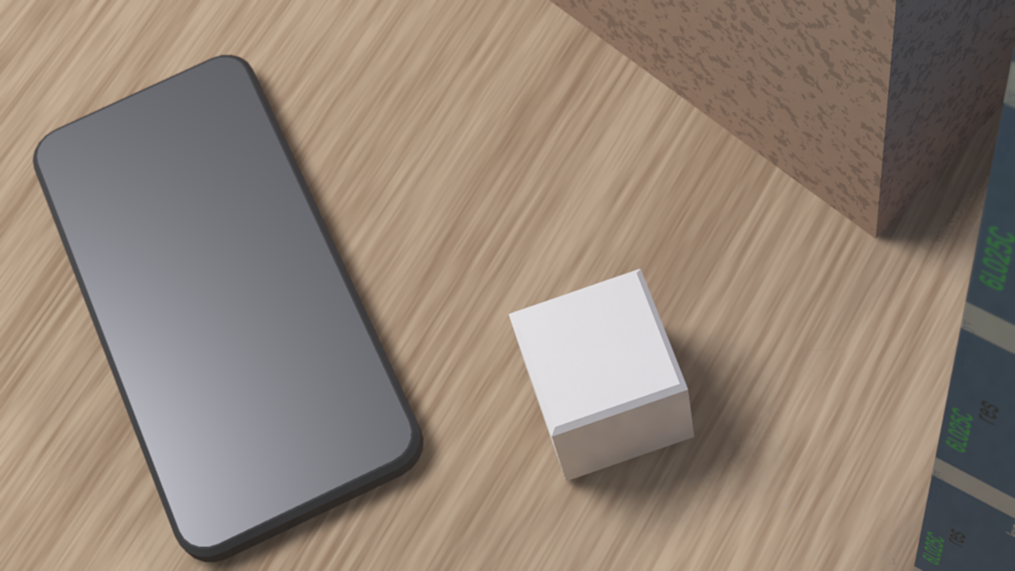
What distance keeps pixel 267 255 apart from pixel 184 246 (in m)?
0.024

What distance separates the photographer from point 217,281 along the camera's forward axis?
0.502 meters

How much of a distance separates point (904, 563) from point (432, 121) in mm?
179

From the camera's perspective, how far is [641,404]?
17.43 inches

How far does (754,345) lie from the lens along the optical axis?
1.579 feet

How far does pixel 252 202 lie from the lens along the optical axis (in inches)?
20.12

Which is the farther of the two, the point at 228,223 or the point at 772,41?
the point at 228,223

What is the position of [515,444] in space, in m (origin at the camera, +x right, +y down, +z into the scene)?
(0.002, 0.041, 0.478)

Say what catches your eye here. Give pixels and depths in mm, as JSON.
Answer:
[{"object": "phone", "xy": [224, 309], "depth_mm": 498}]

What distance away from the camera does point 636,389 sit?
443 millimetres

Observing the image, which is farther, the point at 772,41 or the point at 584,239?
the point at 584,239

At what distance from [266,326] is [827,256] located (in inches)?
5.88

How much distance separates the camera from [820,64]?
1.440 feet

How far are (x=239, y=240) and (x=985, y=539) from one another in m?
0.237

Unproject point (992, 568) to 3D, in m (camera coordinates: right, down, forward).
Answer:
(0.092, 0.054, 0.353)

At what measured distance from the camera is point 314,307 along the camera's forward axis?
0.494 meters

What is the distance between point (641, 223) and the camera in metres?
0.501

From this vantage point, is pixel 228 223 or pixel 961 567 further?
pixel 228 223
